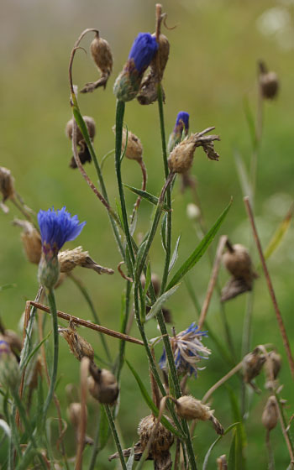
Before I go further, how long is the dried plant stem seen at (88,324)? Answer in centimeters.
5.6 centimeters
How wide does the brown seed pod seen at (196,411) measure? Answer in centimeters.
0.9 centimeters
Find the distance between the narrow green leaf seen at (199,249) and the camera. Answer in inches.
17.5 inches
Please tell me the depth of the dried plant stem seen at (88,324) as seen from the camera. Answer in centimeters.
43.9 centimeters
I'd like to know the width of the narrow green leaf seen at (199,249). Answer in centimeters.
0.4 centimeters
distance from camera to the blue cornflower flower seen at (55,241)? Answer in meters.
0.415 meters
